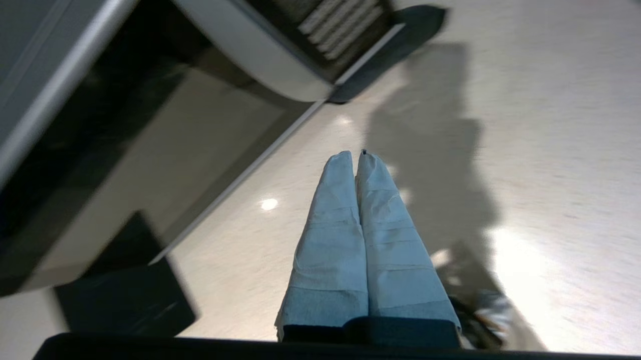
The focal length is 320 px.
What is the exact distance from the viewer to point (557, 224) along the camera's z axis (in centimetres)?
32.7

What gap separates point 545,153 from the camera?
330 mm

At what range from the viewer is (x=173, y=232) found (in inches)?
17.75

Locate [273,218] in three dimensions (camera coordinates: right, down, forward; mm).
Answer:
(-67, 52, 446)

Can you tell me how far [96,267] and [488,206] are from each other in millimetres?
467

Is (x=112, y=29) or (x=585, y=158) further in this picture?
(x=585, y=158)

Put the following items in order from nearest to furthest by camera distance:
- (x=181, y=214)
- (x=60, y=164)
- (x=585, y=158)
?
(x=60, y=164), (x=585, y=158), (x=181, y=214)

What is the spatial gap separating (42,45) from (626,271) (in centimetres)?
49.6

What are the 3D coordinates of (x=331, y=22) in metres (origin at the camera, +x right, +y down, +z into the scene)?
(0.008, -0.131, 0.265)

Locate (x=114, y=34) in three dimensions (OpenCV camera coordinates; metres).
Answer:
(-0.117, -0.083, 0.179)

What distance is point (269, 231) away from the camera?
448 millimetres

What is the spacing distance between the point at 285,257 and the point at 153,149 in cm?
23.0

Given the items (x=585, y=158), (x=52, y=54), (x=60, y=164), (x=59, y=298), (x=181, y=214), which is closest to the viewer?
(x=52, y=54)

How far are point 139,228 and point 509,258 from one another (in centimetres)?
42.0

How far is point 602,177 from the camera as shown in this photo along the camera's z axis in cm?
31.3

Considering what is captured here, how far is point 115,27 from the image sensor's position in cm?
17.7

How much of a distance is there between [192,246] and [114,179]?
254mm

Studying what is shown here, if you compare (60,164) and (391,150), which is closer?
(60,164)

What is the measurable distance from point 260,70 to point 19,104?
14.9 cm

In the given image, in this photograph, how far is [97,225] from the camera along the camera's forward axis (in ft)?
1.05

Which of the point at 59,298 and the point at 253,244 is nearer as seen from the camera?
the point at 253,244

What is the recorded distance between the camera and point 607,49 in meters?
0.31

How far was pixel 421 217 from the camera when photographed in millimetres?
374
